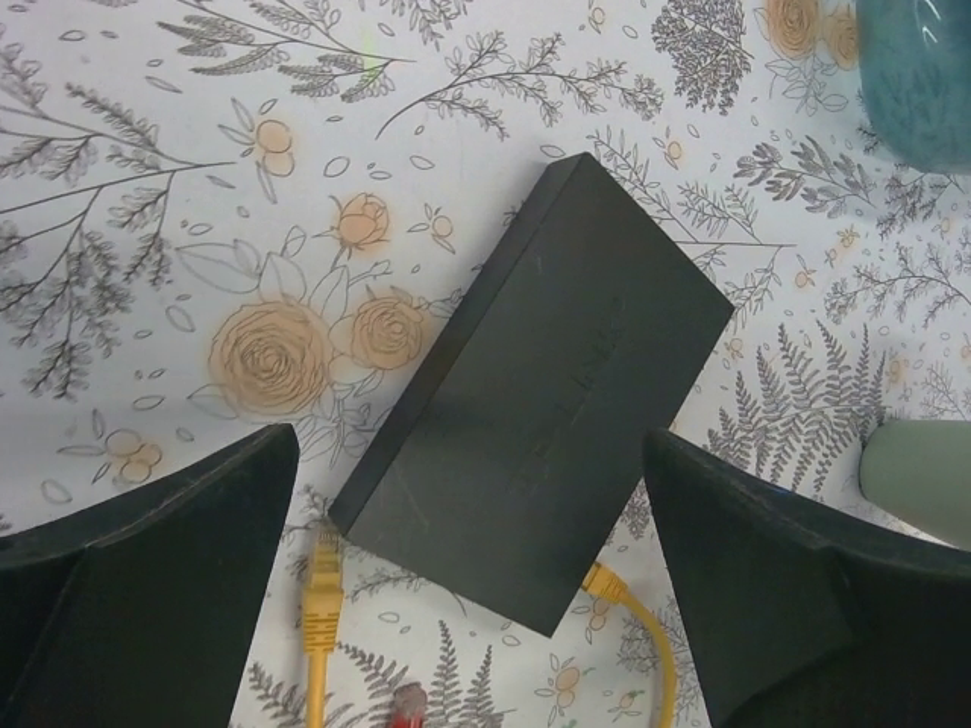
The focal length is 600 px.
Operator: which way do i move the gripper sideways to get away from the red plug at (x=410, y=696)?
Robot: Right.
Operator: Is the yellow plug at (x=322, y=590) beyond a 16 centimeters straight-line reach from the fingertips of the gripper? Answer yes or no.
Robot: No.
